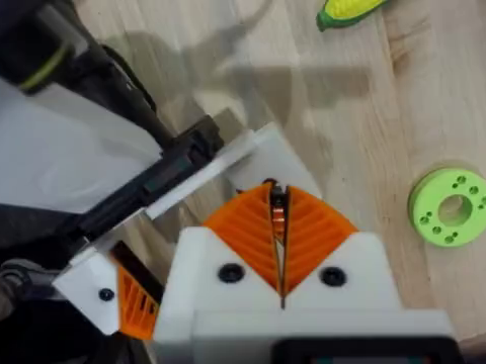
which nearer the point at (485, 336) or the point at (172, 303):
point at (172, 303)
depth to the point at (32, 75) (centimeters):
10.0
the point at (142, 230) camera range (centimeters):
42.7
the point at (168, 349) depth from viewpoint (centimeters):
10.6
